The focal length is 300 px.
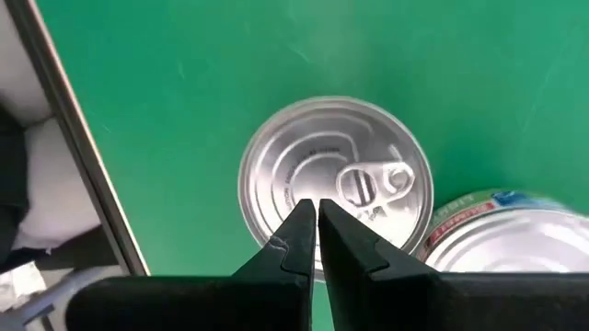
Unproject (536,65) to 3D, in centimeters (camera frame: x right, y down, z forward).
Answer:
(10.6, -4.2, 12.9)

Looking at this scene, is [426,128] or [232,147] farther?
[232,147]

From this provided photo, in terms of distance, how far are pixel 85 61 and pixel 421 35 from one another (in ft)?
0.652

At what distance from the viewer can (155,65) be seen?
177 mm

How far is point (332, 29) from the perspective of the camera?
0.484ft

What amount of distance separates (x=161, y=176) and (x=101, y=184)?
1.99 inches

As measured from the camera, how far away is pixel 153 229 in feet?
0.670

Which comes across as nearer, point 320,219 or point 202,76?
point 320,219

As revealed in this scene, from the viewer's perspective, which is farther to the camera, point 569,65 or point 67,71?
point 67,71

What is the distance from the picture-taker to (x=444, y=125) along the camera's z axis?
14.4cm

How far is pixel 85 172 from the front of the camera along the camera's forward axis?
20.8cm

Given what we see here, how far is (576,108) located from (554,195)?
40 millimetres

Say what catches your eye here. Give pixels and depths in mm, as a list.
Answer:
- silver tin (336, 179): 134 mm

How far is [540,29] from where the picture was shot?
0.126 metres

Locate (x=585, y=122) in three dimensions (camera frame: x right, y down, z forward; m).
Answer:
(0.128, -0.017, 0.129)

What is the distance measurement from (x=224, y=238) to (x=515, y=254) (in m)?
0.152

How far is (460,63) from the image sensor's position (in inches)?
5.38

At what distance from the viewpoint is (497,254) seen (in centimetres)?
12.1
